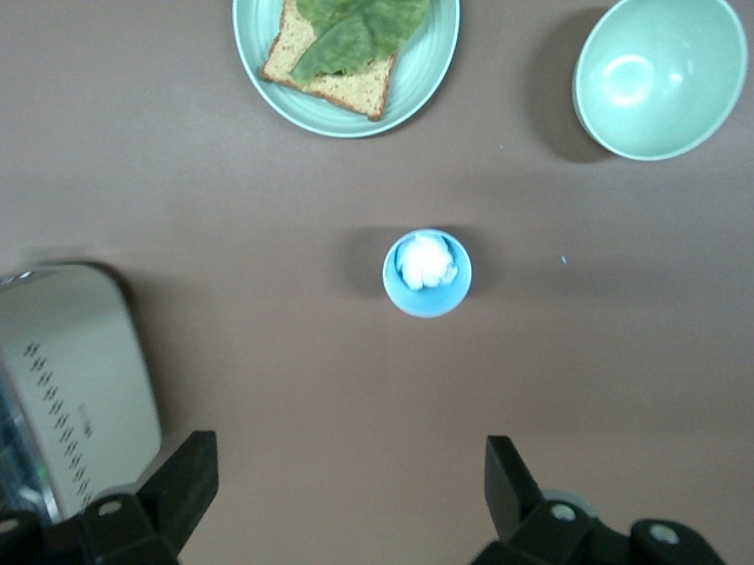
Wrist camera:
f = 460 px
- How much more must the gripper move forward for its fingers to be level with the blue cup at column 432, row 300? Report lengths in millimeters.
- 272 mm in the pointing direction.
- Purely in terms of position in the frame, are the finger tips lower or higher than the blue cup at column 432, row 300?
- In the frame, the finger tips appear lower than the blue cup at column 432, row 300.
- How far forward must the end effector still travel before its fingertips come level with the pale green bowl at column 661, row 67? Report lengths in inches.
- Roughly 10.5 in.
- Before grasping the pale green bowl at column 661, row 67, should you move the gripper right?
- yes
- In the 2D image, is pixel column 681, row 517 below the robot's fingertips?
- Yes.
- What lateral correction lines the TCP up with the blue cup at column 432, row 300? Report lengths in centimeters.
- From here, 5.9 cm right.
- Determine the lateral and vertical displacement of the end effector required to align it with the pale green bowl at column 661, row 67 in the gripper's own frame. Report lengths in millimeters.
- Shift 263 mm right and 238 mm up.
